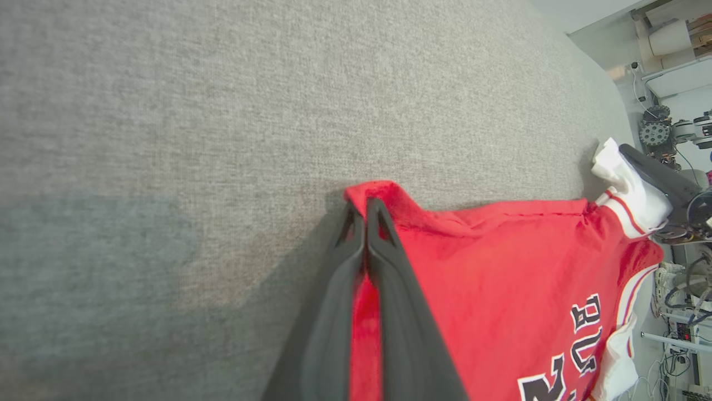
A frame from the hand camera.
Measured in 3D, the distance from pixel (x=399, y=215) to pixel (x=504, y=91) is 13.9 cm.
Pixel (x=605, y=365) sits 23.7 cm from the camera.
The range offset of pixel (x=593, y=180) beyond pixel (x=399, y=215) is 15.1 cm.
